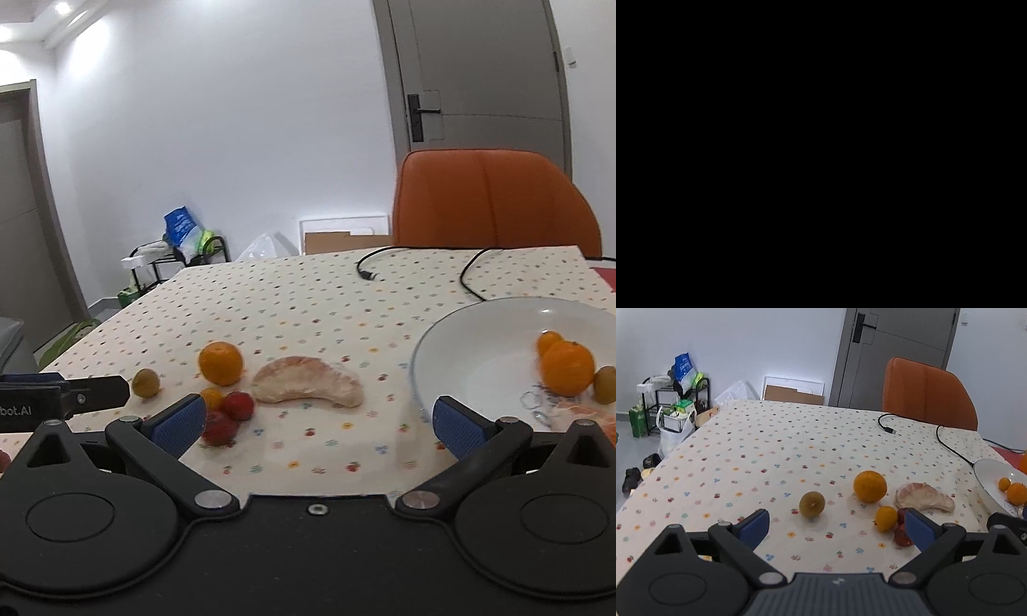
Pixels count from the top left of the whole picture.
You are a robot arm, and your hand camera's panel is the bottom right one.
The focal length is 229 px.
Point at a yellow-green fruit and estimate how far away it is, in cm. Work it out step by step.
Position in the image: (812, 504)
Edges: (801, 514), (821, 494)
Size in pixels = √((821 − 801)² + (514 − 494)²) = 28 px
Real size ≈ 2.9 cm
Depth = focal length × real size / size in pixels = 229 × 2.9 / 28 = 23.7 cm
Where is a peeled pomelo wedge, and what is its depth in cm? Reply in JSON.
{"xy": [925, 498], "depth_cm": 27.3}
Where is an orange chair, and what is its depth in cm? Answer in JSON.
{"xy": [928, 394], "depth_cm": 75.4}
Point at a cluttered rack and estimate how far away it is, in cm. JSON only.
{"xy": [675, 397], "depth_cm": 152.1}
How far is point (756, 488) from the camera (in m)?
0.252
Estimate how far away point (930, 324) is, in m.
1.470
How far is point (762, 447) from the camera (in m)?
0.334
